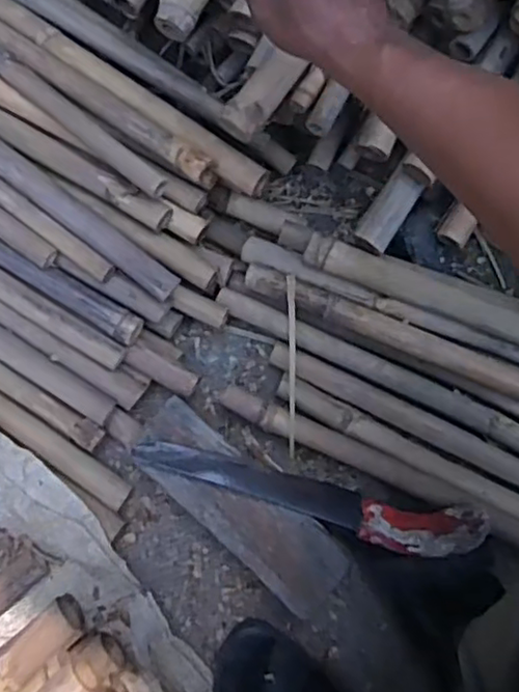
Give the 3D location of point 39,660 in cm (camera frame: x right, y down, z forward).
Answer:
(-20.3, 28.5, 65.3)

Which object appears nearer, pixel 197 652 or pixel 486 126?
pixel 486 126

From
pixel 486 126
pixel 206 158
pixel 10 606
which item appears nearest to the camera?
pixel 486 126

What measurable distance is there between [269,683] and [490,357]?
38.3 cm

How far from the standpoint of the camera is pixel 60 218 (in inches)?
26.44

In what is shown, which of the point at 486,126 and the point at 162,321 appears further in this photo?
the point at 162,321

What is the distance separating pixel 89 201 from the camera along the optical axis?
0.687 m

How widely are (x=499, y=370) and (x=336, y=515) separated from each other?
0.223 meters

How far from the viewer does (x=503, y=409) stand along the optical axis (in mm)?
721

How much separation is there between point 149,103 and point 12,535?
47.7 centimetres

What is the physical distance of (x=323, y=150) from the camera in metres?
0.730

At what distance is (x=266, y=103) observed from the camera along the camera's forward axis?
612 mm

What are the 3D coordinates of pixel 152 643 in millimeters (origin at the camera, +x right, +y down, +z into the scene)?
(-110, 298, 723)

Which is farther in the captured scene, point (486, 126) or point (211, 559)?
point (211, 559)

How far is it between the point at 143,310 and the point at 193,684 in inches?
14.79

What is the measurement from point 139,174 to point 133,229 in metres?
0.076

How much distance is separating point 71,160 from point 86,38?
0.152 m

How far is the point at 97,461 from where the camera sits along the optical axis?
73.8 centimetres

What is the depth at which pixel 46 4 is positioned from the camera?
68.9cm

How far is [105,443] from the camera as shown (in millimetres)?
754

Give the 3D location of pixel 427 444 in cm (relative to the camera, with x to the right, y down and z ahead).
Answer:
(17.8, 10.2, 74.3)

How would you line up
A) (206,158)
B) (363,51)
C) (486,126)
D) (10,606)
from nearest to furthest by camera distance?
(486,126) < (363,51) < (206,158) < (10,606)

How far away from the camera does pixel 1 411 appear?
72.1cm
